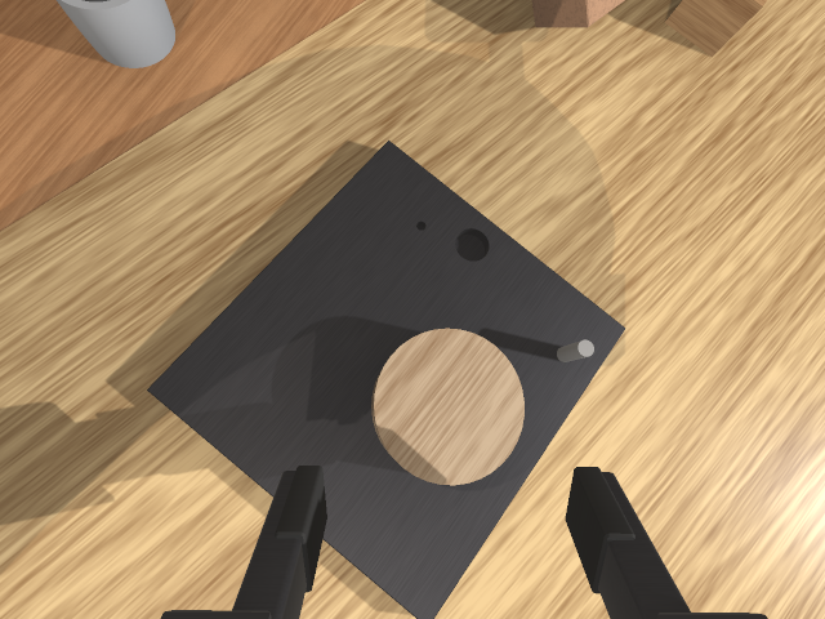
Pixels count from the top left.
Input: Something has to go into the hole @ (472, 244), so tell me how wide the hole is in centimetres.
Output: 1.5 cm.
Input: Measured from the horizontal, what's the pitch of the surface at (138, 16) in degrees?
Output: 89°.
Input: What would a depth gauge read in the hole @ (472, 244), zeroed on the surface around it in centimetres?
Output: 0.7 cm.
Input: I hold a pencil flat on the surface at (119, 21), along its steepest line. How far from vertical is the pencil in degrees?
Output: 1°.
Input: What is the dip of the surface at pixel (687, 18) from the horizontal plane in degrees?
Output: 90°.
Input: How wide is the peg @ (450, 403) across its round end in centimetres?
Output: 5.3 cm.
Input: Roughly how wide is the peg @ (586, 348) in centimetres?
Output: 0.6 cm.
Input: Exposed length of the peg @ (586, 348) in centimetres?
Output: 1.8 cm.
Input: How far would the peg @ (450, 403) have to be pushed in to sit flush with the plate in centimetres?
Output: 2.0 cm.
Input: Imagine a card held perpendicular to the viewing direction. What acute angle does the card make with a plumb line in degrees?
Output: 75°.
